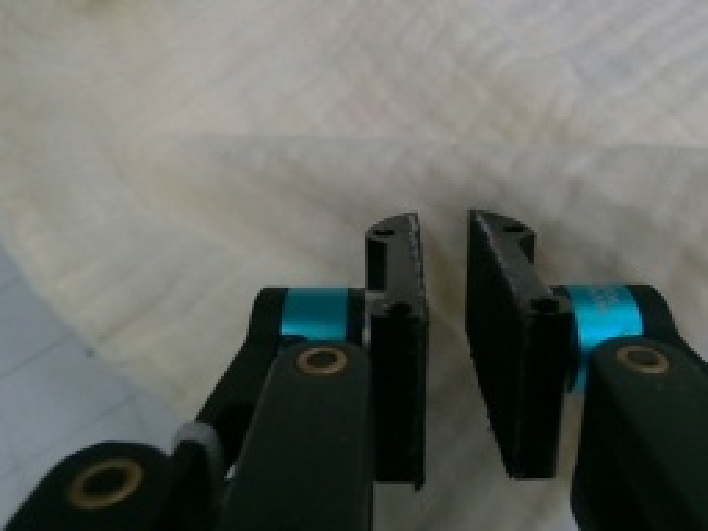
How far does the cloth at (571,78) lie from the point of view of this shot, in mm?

Around 140 millimetres.

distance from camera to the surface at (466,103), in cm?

About 14.1 centimetres from the camera.

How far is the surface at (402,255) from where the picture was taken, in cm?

The depth is 8.7 centimetres.

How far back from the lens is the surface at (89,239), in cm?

The depth is 12.1 centimetres.

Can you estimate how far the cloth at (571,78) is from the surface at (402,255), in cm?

Somewhere around 8.3 centimetres.

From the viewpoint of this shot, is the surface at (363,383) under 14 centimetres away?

Yes.

